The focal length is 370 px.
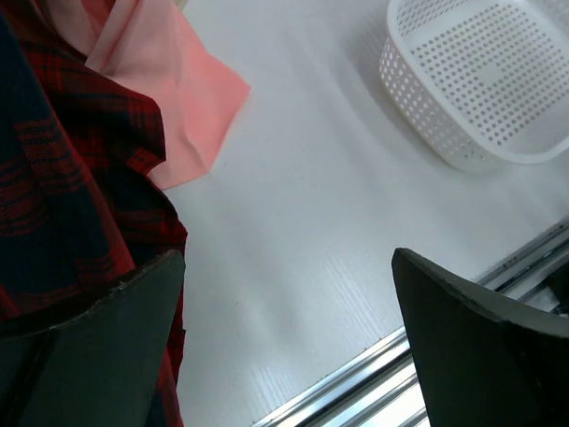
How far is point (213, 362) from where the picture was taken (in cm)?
33.5

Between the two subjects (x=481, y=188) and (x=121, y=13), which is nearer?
(x=121, y=13)

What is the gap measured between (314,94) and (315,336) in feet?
0.90

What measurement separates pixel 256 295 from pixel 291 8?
364mm

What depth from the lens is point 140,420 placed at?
110 millimetres

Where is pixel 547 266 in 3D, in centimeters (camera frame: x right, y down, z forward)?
(31.3, 6.3, 42.2)

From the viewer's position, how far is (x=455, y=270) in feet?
1.32

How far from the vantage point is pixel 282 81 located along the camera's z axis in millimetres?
433

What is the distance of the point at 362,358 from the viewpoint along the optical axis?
1.166 ft

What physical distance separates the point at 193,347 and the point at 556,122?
53.3 cm

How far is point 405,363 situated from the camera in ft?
1.18

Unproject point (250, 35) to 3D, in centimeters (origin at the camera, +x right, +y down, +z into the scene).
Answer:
(-4.1, -21.6, 44.4)

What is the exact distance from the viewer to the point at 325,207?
39.4cm

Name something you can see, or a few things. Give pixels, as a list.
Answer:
- skirt (53, 175)

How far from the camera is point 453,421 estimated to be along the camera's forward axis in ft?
0.31

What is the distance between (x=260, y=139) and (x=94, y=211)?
0.784 feet

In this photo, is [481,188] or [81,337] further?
[481,188]

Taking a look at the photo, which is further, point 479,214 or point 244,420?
point 479,214
